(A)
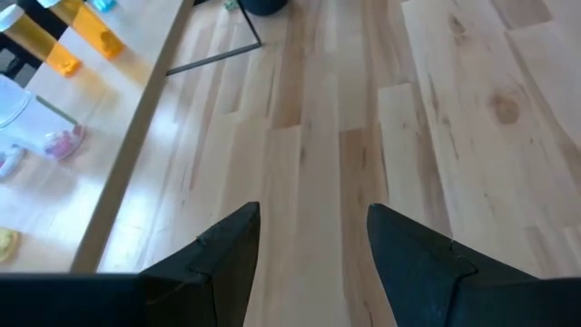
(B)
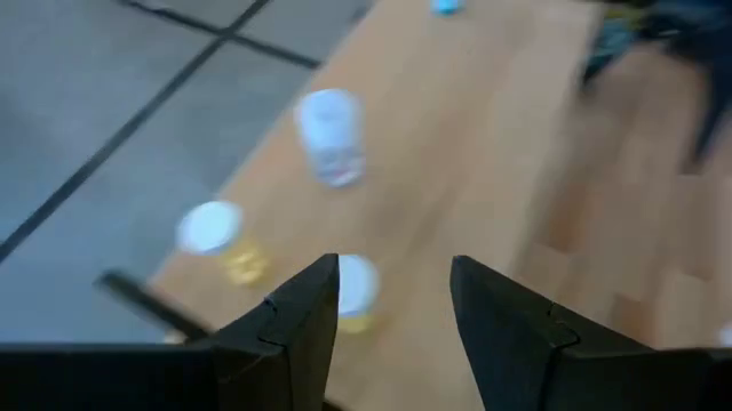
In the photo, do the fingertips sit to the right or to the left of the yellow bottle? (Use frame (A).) right
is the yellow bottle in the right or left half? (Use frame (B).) left
